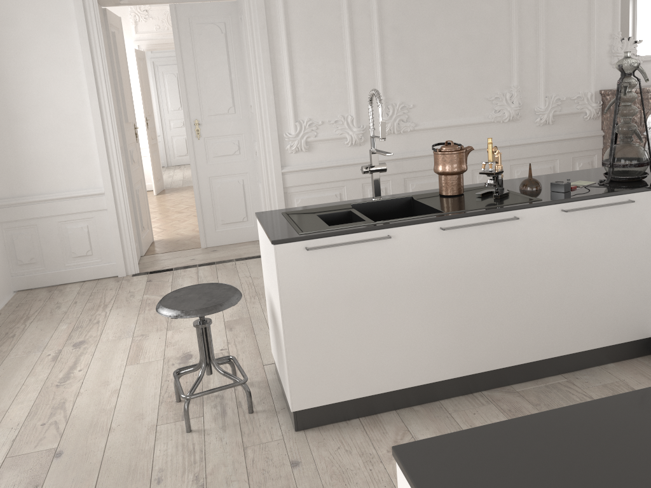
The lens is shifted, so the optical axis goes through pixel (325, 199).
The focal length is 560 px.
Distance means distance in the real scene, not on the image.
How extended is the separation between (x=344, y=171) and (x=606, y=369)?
3.07m

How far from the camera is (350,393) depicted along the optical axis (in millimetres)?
2528

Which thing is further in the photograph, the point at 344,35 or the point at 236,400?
the point at 344,35

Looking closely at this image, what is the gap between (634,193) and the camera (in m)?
2.70

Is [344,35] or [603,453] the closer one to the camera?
[603,453]

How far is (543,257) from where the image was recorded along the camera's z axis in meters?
2.64

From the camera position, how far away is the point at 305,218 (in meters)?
2.70

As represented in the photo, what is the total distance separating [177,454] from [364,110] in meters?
3.67

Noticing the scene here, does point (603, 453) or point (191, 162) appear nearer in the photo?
point (603, 453)

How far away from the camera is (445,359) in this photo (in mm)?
2613

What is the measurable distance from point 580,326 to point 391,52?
10.9 ft

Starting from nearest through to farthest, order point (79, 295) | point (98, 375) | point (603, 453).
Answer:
point (603, 453), point (98, 375), point (79, 295)

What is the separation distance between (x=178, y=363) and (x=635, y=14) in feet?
18.5

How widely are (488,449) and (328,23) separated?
4.70m

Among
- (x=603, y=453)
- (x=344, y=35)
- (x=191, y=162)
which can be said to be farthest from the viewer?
(x=191, y=162)

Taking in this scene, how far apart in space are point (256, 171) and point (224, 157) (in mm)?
366

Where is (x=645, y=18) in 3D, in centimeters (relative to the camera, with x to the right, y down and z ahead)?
(335, -190, 589)

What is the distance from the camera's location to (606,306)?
277 centimetres

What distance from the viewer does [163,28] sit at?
31.8ft

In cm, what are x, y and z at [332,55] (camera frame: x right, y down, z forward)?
(7, -133, 520)

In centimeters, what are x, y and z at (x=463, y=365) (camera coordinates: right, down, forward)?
(65, 78, 264)

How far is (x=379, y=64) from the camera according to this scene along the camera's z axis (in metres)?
5.28

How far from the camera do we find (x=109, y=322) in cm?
399
